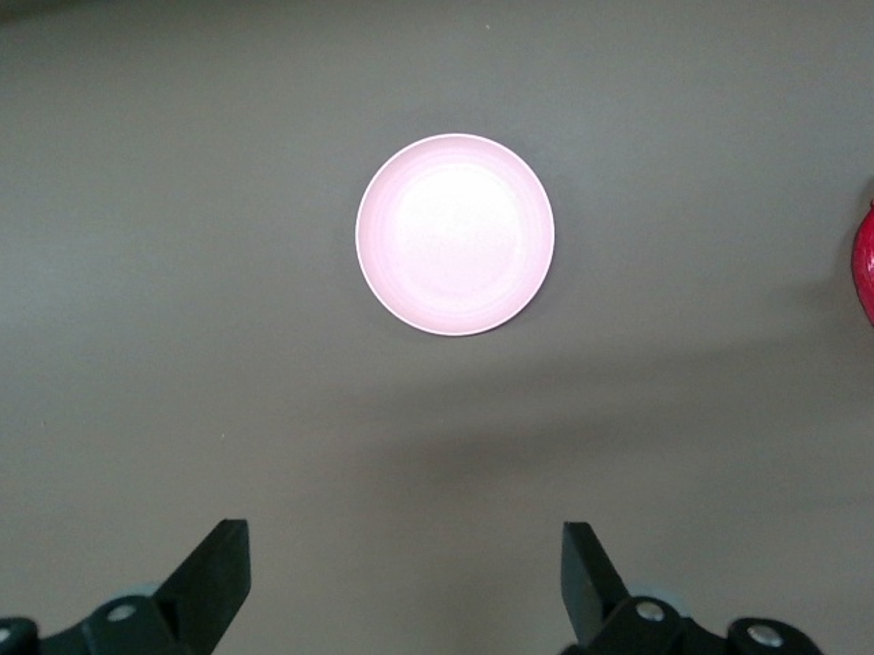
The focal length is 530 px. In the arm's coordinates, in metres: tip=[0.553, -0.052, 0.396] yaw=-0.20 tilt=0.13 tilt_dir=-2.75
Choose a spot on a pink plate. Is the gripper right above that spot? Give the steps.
Pink plate: pixel (454, 231)
Where the gripper would land: (470, 334)
Error right in the picture ≈ -0.015 m
Error up in the picture ≈ 0.105 m
Picture right, in the arm's axes = (cos(yaw), sin(yaw)) = (cos(-0.20), sin(-0.20)) = (0.980, -0.199)
Picture up, in the arm's axes = (-sin(yaw), cos(yaw)) = (0.199, 0.980)
Move = error right × picture right + error up × picture up = -0.015 × (0.980, -0.199) + 0.105 × (0.199, 0.980) = (0.006, 0.106) m
Goal = tip + move = (0.553, -0.052) + (0.006, 0.106) = (0.559, 0.054) m
Distance to move = √(0.006² + 0.106²) = 0.106 m
Lined up (within 0.02 m)? 0.106 ≥ 0.02, so no
